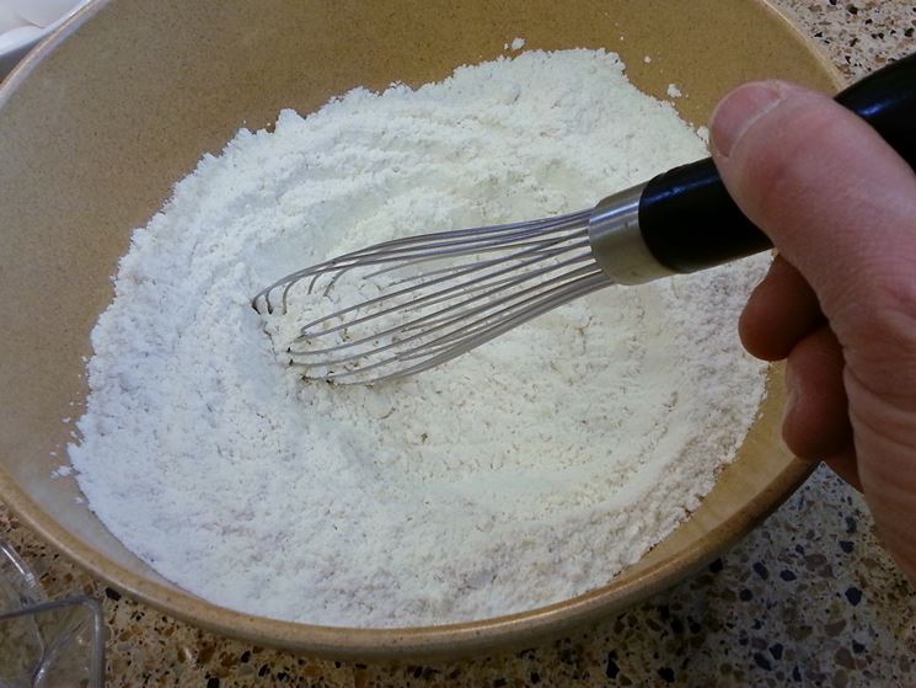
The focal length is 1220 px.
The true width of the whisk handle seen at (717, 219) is 28 mm.
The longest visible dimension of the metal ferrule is 26 mm.
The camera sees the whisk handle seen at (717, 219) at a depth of 325 mm.
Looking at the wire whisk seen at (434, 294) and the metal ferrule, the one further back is the wire whisk.
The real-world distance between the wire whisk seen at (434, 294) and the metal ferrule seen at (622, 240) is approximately 103 mm.
